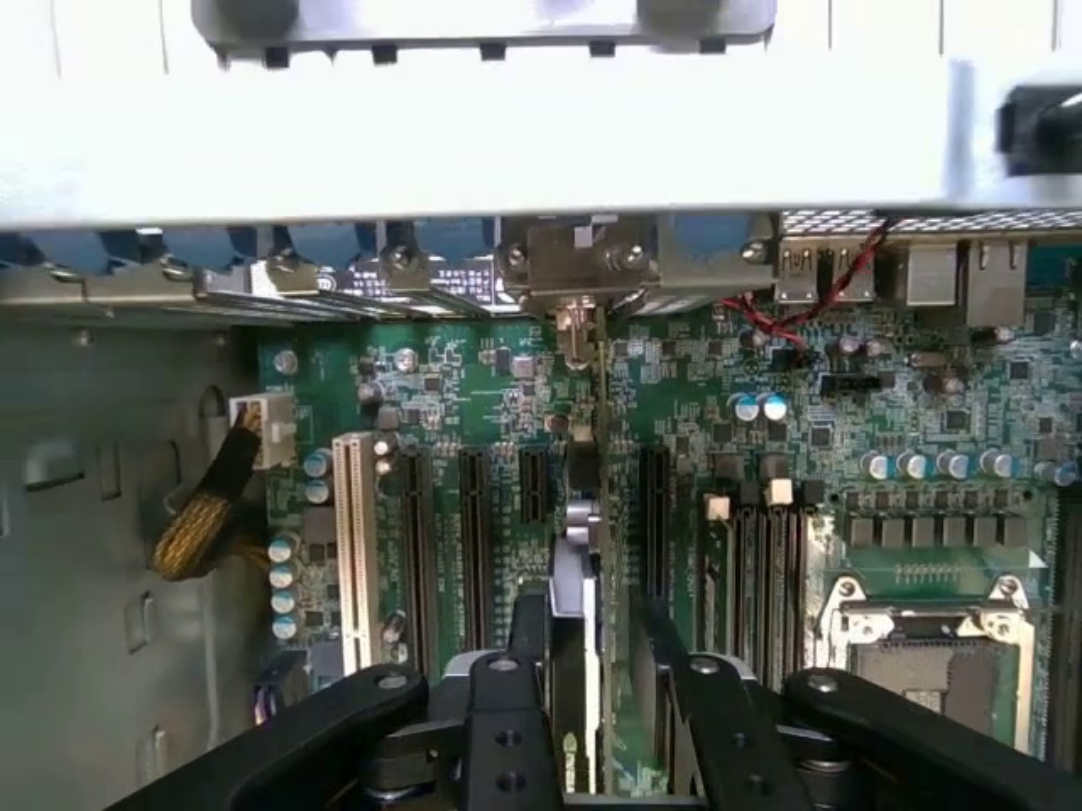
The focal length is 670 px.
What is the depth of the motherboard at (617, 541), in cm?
23.0
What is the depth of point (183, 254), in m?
0.108
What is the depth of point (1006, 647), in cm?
22.9
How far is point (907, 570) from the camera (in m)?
0.229
